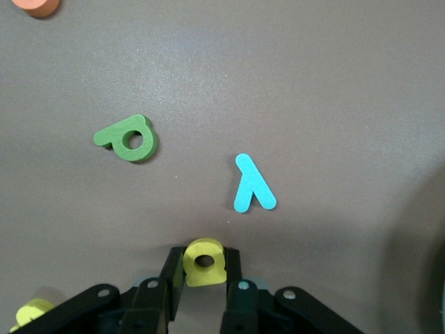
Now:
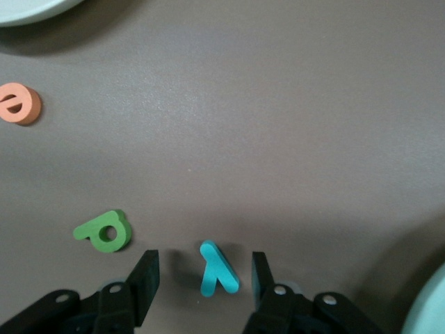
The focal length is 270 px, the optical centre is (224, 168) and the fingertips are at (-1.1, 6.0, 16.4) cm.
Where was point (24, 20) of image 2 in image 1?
out of view
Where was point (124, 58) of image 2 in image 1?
out of view
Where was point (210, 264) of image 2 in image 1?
[245, 177]
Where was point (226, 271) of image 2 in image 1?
[263, 183]
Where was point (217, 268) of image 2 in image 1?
[253, 181]
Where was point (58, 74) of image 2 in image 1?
out of view
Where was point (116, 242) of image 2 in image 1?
[142, 149]
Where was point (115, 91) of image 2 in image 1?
out of view
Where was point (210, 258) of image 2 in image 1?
[246, 169]
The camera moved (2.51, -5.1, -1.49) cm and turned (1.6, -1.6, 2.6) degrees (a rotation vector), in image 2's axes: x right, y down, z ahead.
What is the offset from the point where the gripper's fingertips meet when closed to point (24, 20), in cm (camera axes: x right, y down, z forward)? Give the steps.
In image 1: out of view, so can't triangulate
Depth ≈ 15.2 cm
Right of the camera ≈ -11.4 cm
Down from the camera ≈ -8.4 cm
Offset = (right, down, depth) - fingertips = (-11.4, -8.4, 15.2) - (-1.1, 6.0, 16.4) = (-10.3, -14.4, -1.2) cm
Between the fingers? no
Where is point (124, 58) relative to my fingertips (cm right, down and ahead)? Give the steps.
In image 1: out of view, so can't triangulate
Depth ≈ 17.6 cm
Right of the camera = (x - centre x) · depth / focal length = (124 - 224) · 17.6 / 270 = -6.5 cm
Down from the camera = (y - centre y) · depth / focal length = (58 - 168) · 17.6 / 270 = -7.2 cm
Offset = (right, down, depth) - fingertips = (-6.5, -7.2, 17.6) - (-1.1, 6.0, 16.4) = (-5.4, -13.2, 1.2) cm
Between the fingers? no
